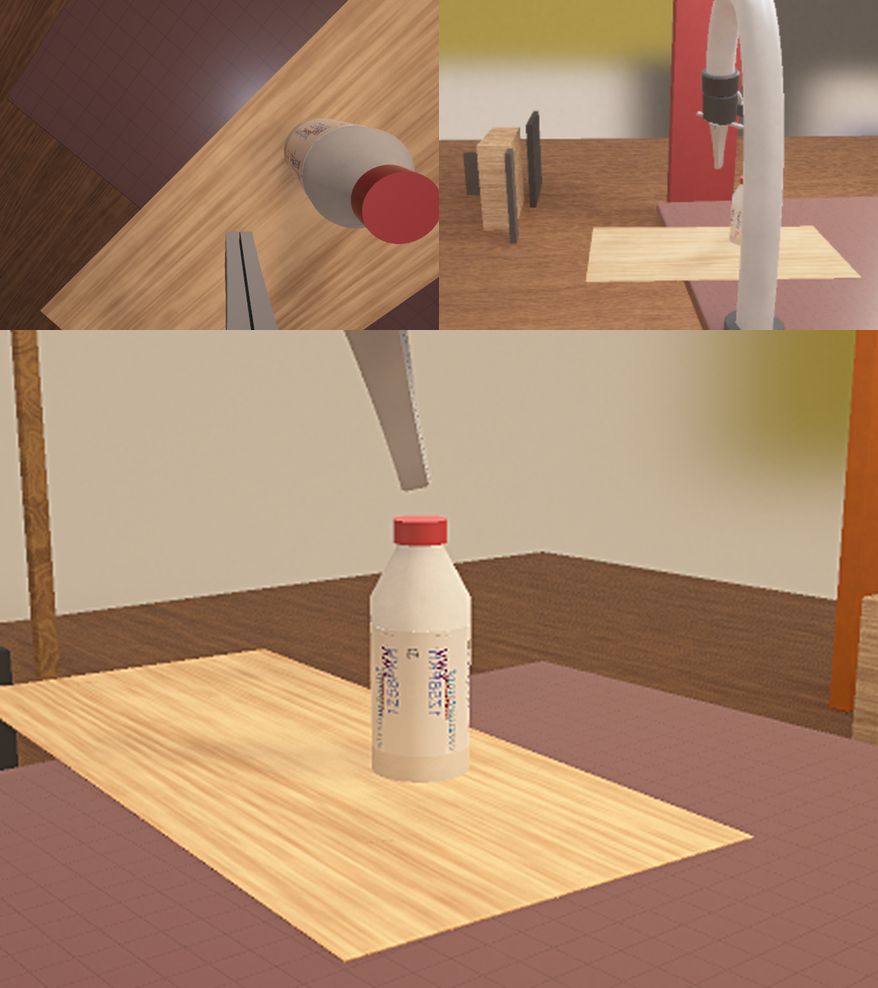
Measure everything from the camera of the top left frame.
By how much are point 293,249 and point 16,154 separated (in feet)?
4.187

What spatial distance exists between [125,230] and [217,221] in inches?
3.62

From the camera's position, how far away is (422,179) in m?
0.112

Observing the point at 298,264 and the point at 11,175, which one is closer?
the point at 298,264

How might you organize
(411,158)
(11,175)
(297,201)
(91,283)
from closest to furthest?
(411,158) < (297,201) < (91,283) < (11,175)

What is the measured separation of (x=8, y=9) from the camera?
3.495 ft

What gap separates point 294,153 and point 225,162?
7.6cm

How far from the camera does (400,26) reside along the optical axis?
9.04 inches

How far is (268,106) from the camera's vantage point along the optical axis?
0.251m

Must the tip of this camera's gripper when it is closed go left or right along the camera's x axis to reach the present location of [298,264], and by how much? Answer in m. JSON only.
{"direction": "right", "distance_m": 0.068}

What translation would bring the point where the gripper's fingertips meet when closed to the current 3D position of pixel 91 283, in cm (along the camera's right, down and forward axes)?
(-13.9, 9.1, 19.0)

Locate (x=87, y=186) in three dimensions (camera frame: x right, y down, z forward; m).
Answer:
(-0.536, 0.087, 1.185)

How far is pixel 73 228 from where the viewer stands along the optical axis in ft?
4.039

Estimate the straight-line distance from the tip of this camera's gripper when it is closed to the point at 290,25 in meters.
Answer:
0.196

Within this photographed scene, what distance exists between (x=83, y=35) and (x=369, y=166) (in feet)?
0.813

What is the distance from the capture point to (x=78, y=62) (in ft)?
0.847

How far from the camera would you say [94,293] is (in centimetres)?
30.7

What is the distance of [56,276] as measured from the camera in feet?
4.226

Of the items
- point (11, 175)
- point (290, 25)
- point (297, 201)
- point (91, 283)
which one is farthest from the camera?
point (11, 175)

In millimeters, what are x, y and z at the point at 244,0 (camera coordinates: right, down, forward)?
(20, -132, 236)

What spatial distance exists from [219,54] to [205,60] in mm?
13

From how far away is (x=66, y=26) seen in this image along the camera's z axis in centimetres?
25.3

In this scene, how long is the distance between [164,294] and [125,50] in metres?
0.236

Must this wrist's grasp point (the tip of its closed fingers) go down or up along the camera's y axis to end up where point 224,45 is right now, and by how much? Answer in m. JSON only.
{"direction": "up", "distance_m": 0.131}

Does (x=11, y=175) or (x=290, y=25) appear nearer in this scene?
(x=290, y=25)

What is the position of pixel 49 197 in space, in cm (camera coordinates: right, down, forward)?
(-70.0, 13.4, 121.0)

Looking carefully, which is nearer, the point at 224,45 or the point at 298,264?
the point at 224,45
